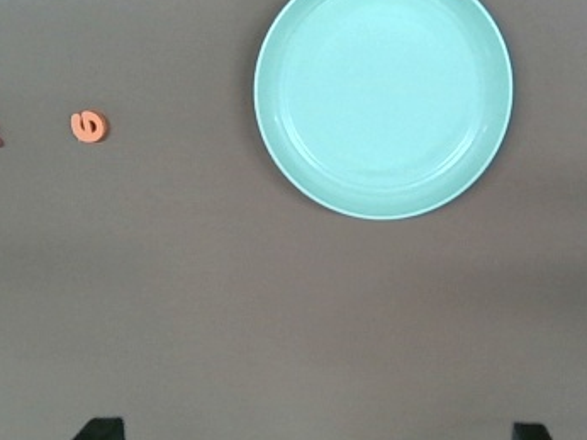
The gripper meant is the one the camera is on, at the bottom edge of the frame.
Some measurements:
The side offset from the fingertips to the empty green plate at x=384, y=90 works out to 0.028 m right.
The forward distance from the fingertips along the gripper's axis to the empty green plate at x=384, y=90 is 0.375 m.
The vertical component of the empty green plate at x=384, y=90's offset from the gripper axis, in the wrist image, is 0.102 m up.
